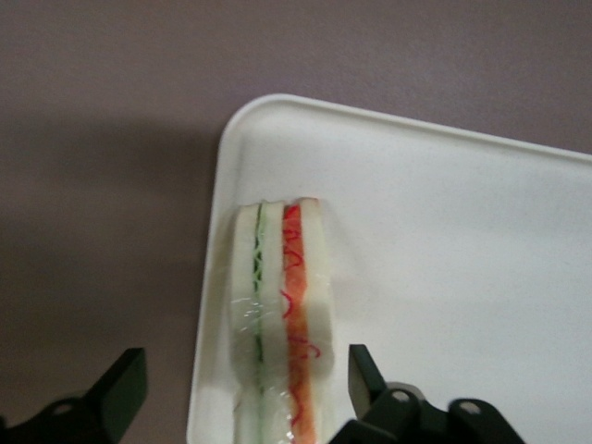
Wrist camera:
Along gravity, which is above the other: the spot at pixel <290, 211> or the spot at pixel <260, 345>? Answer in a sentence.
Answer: The one that's higher is the spot at pixel <260, 345>.
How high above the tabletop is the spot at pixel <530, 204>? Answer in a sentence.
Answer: The spot at pixel <530, 204> is 0 mm above the tabletop.
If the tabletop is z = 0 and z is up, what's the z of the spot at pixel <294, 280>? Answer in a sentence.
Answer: Relative to the tabletop, the height of the spot at pixel <294, 280> is 61 mm.
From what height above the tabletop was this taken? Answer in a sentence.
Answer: The camera is 217 mm above the tabletop.
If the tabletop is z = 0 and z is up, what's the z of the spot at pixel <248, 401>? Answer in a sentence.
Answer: The spot at pixel <248, 401> is 81 mm above the tabletop.
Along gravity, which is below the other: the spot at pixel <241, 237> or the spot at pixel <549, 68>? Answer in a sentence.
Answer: Of the spot at pixel <241, 237> and the spot at pixel <549, 68>, the spot at pixel <549, 68> is lower.
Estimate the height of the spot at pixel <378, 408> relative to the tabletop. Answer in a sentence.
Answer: Measured up from the tabletop, the spot at pixel <378, 408> is at 133 mm.
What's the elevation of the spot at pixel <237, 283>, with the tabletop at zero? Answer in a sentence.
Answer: The spot at pixel <237, 283> is 57 mm above the tabletop.
